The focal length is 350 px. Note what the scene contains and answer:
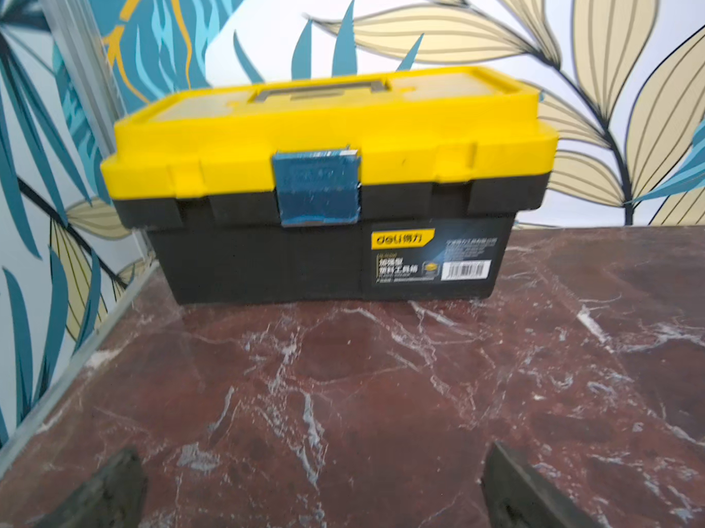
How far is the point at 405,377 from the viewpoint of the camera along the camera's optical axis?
0.292m

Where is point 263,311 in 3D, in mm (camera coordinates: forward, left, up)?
(351, 95, -46)

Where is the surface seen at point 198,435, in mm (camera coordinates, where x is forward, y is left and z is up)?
(247, 117, -121)

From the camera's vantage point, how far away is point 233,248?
307 mm

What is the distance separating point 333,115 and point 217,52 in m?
0.231

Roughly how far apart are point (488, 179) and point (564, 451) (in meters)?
0.182

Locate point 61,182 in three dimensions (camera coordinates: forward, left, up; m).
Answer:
(0.347, 0.326, 0.085)

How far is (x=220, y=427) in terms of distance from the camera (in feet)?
0.829

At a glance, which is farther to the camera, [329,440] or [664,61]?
[664,61]

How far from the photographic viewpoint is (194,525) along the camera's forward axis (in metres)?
0.203

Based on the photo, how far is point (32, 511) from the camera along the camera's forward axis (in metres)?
0.203

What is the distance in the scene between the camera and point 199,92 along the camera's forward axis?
1.171 feet

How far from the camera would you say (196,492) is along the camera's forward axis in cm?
21.7

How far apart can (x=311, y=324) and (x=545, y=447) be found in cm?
19.9

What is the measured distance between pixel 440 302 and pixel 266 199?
0.200 meters

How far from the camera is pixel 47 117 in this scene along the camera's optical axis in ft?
1.081

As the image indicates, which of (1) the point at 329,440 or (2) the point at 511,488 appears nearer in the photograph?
(2) the point at 511,488

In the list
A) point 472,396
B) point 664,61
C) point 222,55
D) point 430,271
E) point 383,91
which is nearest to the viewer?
point 472,396

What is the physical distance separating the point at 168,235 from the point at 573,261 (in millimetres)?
425

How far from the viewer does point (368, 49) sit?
0.388 m

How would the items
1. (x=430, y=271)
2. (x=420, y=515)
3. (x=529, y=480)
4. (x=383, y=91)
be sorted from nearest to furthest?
(x=529, y=480), (x=420, y=515), (x=383, y=91), (x=430, y=271)

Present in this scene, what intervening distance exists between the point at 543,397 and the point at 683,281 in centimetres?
22.5

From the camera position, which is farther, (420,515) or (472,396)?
(472,396)
